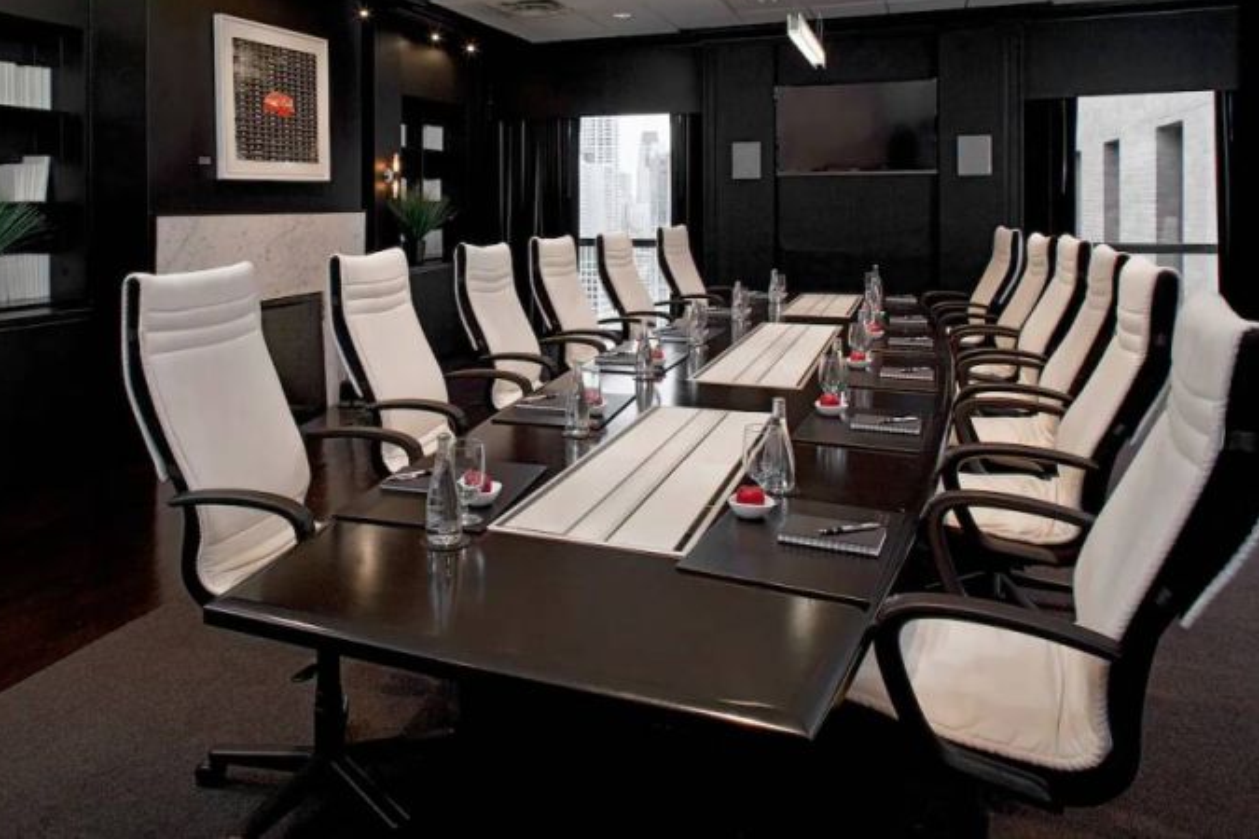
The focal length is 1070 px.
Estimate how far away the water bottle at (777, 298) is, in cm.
578.9
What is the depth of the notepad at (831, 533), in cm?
171.5
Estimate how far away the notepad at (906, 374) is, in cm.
343.0
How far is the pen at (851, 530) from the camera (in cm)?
175.5
